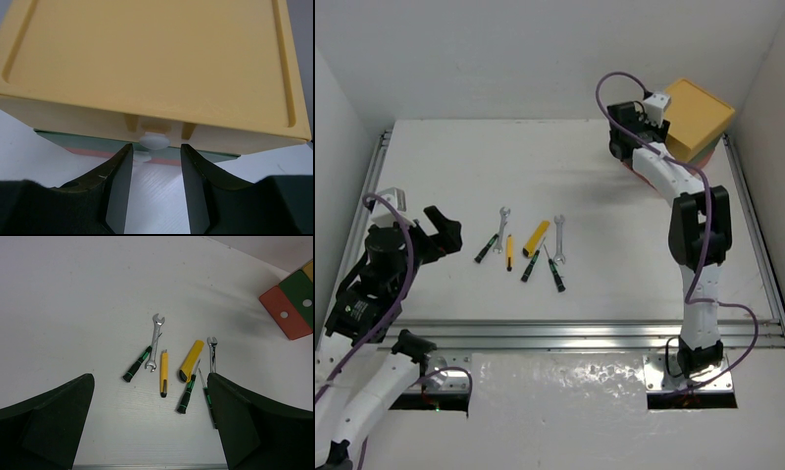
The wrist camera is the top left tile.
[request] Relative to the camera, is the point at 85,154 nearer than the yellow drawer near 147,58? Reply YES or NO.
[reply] NO
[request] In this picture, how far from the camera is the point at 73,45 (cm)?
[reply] 11.7 centimeters
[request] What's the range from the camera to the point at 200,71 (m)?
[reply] 0.123 meters
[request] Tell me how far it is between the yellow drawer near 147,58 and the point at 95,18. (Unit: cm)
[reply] 4.4 centimeters
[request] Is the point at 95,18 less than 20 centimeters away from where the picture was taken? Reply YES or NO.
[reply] YES
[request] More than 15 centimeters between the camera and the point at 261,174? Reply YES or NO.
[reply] YES
